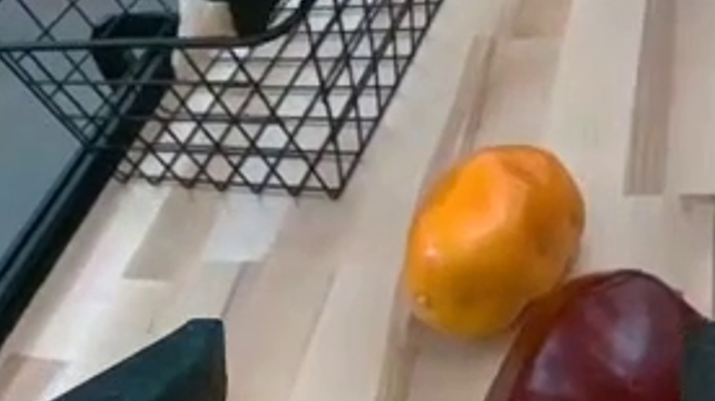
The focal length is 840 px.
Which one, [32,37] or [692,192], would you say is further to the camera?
[32,37]

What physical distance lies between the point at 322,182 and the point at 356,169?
2.0cm

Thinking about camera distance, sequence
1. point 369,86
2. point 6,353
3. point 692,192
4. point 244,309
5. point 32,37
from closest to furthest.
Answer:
point 692,192, point 244,309, point 6,353, point 369,86, point 32,37

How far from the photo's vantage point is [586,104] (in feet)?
1.442

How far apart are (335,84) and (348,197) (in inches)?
4.03

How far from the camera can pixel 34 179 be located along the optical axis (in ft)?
7.145

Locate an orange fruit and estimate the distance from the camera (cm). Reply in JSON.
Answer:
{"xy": [496, 239], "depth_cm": 32.3}

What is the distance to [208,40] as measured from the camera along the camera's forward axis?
1.417 ft

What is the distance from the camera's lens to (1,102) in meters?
2.527

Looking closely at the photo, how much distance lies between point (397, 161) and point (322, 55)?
12.7 cm

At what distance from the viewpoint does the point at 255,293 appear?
42.4 centimetres

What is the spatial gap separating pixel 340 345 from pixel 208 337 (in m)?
0.286

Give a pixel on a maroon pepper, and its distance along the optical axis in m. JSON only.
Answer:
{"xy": [594, 391], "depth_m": 0.253}

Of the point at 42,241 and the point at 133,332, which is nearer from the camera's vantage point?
the point at 133,332

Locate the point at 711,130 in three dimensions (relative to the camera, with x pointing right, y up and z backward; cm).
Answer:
(17.1, 3.4, -39.9)

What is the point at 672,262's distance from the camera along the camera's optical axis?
1.165ft

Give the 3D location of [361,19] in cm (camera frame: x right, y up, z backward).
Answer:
(0.3, 12.2, -56.6)

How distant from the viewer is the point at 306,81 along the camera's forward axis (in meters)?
0.537

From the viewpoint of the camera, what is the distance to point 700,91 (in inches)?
16.54
